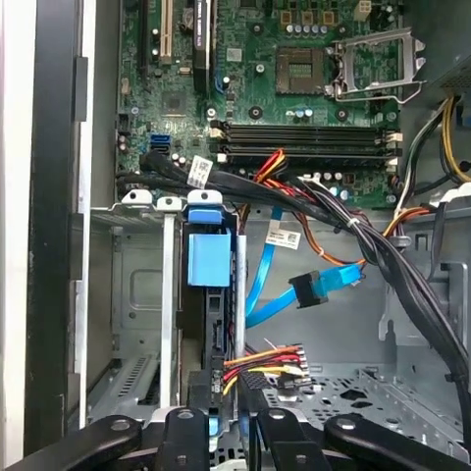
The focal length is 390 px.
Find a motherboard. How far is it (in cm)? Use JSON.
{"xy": [226, 78], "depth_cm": 32.8}
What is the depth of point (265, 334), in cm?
35.1
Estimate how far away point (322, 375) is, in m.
0.343
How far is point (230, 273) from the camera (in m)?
0.201
